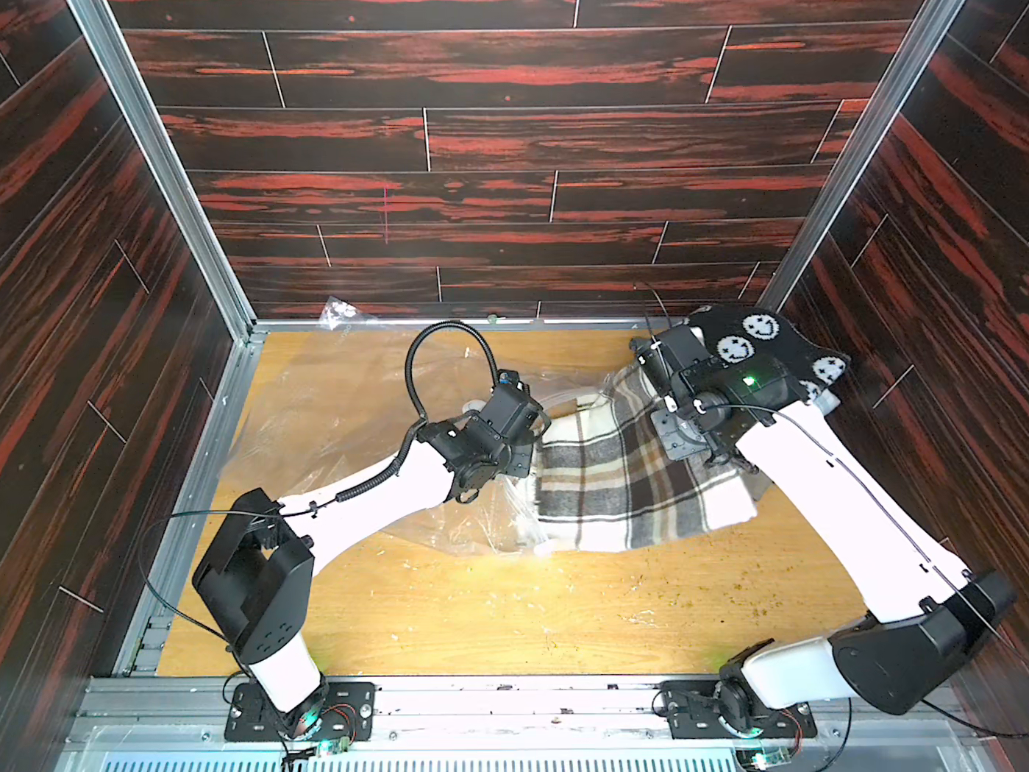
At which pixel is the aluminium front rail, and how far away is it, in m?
(418, 726), 0.744 m
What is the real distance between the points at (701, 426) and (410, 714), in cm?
58.4
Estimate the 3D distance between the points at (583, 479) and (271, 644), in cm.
58.8
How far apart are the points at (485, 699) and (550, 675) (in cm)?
10.0
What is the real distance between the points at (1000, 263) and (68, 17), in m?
1.269
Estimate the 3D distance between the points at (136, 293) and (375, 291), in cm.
46.1
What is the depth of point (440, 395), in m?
1.059
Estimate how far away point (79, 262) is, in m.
0.756
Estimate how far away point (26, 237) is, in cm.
66.9
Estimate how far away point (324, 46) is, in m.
0.793
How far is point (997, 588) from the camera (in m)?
0.406
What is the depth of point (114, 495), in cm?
83.1
